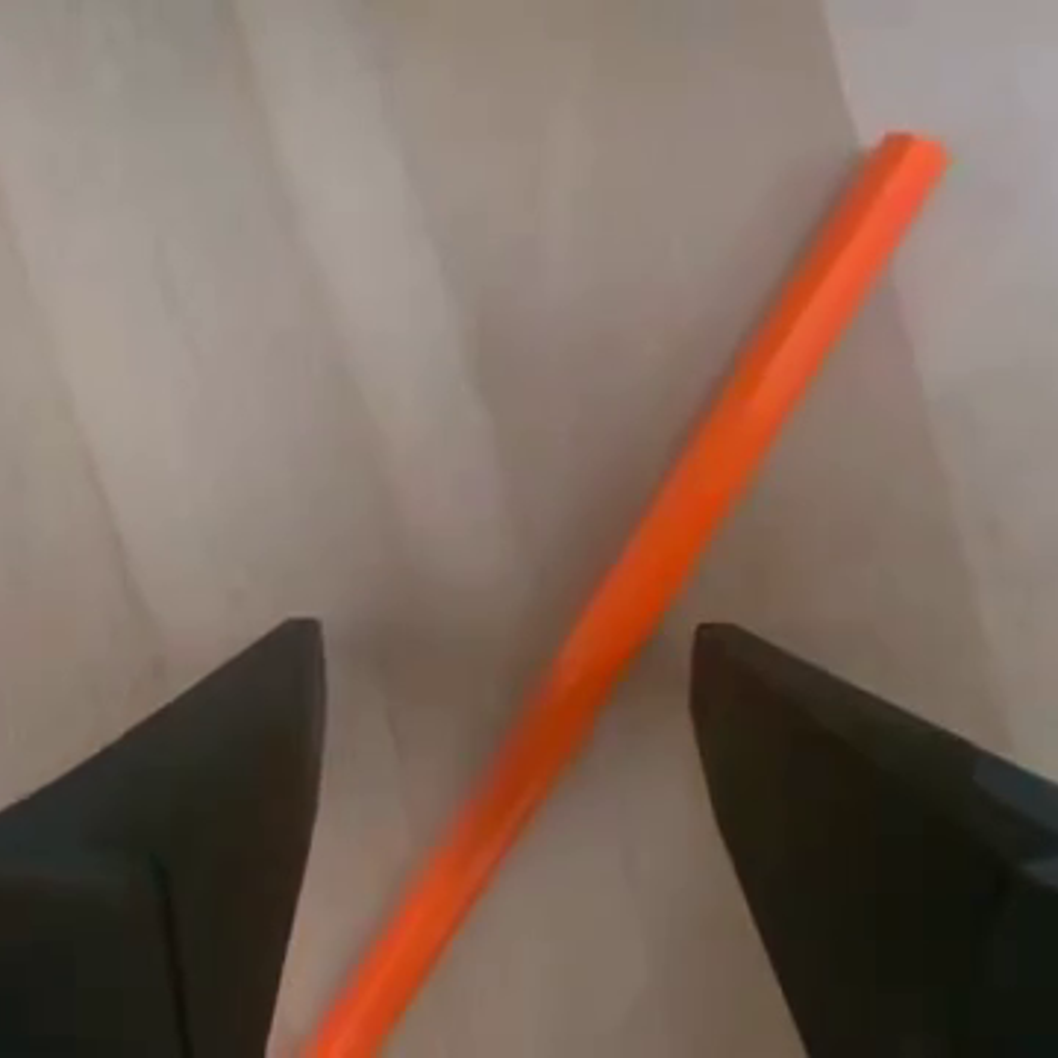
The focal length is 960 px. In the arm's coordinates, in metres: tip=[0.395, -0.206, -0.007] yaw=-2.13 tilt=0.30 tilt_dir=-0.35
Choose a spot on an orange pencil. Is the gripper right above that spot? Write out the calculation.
Orange pencil: pixel (853, 248)
Going straight down, the gripper lands at: (499, 686)
Gap right in the picture ≈ 0.035 m
Gap up in the picture ≈ 0.048 m
Picture right, in the arm's axes = (cos(yaw), sin(yaw)) = (cos(-2.13), sin(-2.13)) = (-0.531, -0.848)
Picture up, in the arm's axes = (-sin(yaw), cos(yaw)) = (0.848, -0.531)
Move = gap right × picture right + gap up × picture up = 0.035 × (-0.531, -0.848) + 0.048 × (0.848, -0.531) = (0.022, -0.055) m
Goal = tip + move = (0.395, -0.206) + (0.022, -0.055) = (0.417, -0.261) m
Length of the move = √(0.022² + (-0.055)²) = 0.059 m
Lined up (within 0.02 m)? 0.059 ≥ 0.02, so no
